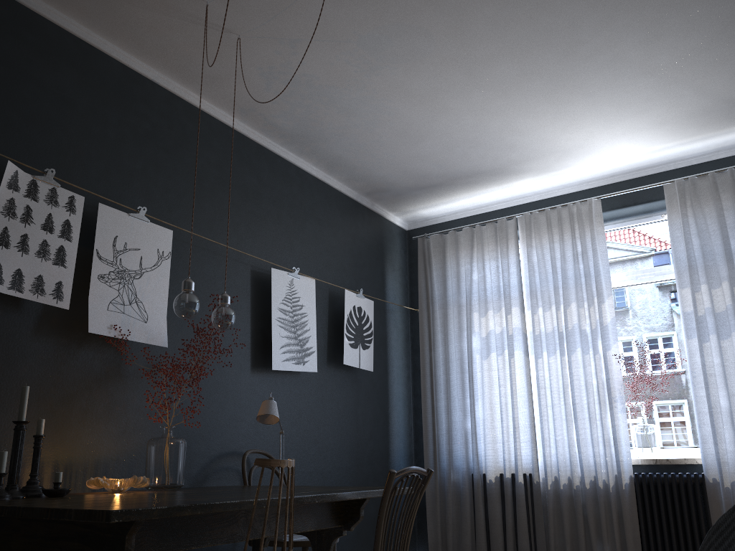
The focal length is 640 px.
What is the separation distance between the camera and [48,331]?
9.42ft

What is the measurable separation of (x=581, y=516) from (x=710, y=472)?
34.9 inches

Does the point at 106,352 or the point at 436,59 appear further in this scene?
the point at 436,59

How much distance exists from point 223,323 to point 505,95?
226 centimetres

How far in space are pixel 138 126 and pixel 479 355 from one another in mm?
3104

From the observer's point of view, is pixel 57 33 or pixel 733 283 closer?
pixel 57 33

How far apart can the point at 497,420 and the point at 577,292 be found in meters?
1.17

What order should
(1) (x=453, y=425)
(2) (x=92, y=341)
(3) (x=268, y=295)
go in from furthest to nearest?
1. (1) (x=453, y=425)
2. (3) (x=268, y=295)
3. (2) (x=92, y=341)

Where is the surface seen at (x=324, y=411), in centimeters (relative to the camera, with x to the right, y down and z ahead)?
(-31, 89, 450)

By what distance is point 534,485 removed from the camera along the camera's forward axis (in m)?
4.68

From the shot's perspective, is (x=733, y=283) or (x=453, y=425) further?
(x=453, y=425)

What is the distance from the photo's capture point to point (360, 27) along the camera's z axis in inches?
129

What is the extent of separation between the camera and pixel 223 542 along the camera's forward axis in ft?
7.35

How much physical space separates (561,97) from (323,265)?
2017 millimetres

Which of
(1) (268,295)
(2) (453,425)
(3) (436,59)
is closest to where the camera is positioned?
(3) (436,59)

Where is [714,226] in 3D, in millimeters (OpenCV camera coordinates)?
(2410, -412, 4420)

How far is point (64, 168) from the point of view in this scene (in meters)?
3.07

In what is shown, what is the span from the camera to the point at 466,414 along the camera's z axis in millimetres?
5125

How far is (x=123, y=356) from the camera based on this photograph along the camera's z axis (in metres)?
3.18

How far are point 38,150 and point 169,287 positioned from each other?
94 centimetres

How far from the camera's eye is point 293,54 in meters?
3.49

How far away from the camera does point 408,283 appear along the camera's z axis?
231 inches

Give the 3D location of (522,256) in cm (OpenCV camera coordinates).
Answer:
(126, -24, 514)
